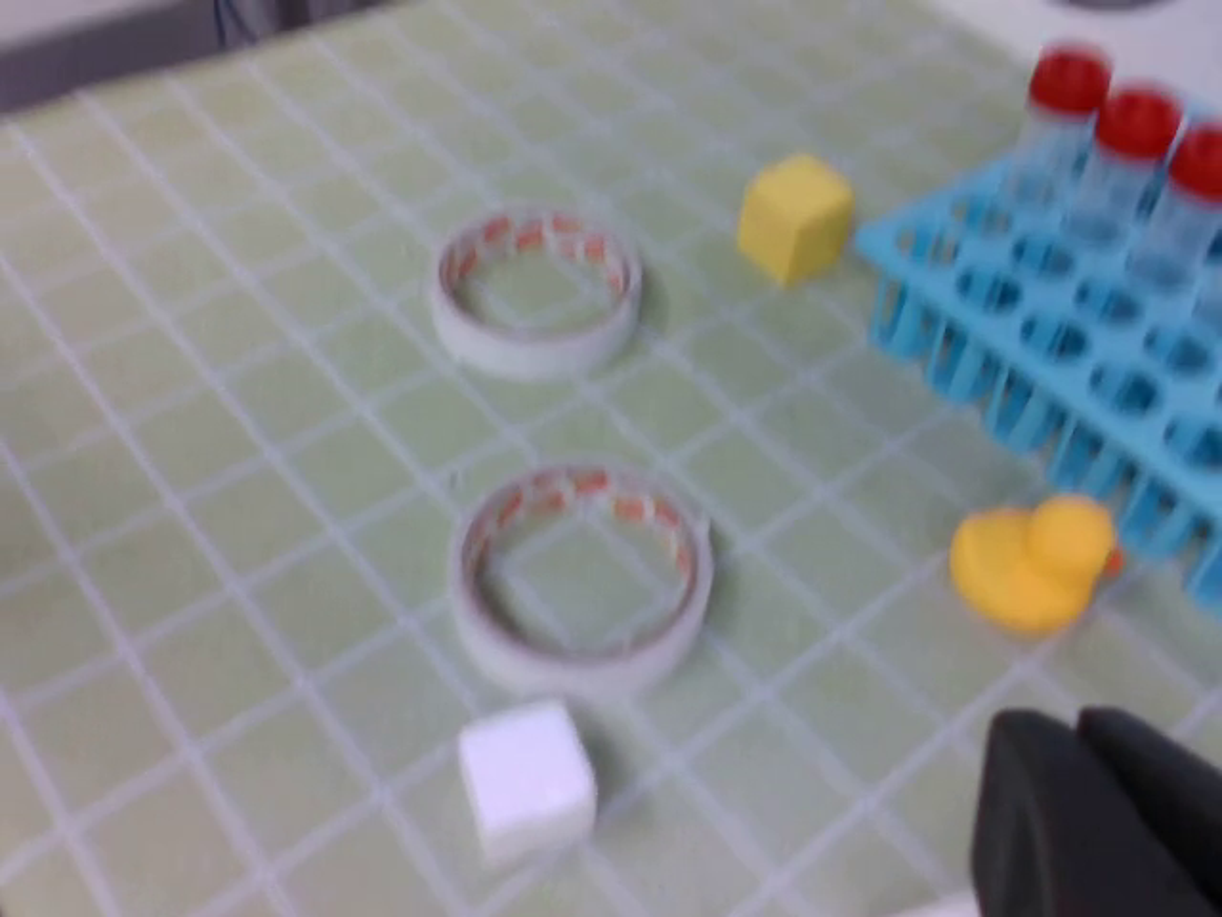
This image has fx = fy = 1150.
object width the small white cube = 1.6 in
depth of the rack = 19.2 in
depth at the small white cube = 14.3 in
